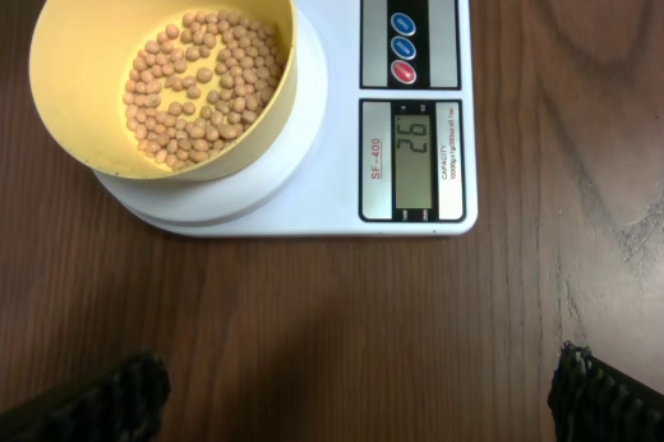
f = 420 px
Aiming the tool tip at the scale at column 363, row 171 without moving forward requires 1mm to the right and 3mm up.
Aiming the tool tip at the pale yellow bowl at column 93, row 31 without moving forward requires 130mm to the left and 71mm up.
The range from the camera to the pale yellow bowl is 199mm.
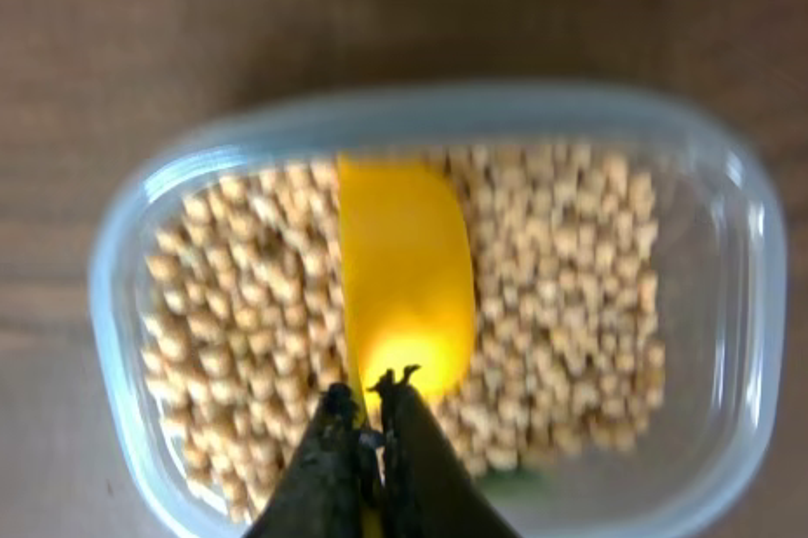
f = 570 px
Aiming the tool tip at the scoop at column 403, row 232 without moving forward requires 11mm to the right and 17mm up.
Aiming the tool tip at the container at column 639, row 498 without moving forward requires 75mm to the right and 53mm down.
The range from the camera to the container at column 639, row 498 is 147mm.
